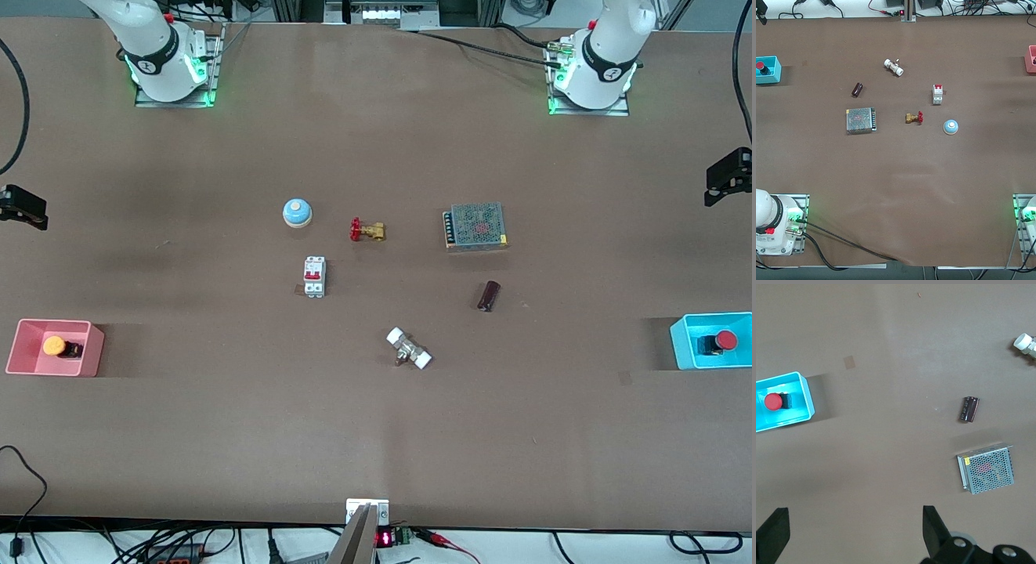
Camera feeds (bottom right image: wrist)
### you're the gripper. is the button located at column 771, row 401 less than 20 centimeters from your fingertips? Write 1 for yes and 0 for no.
0

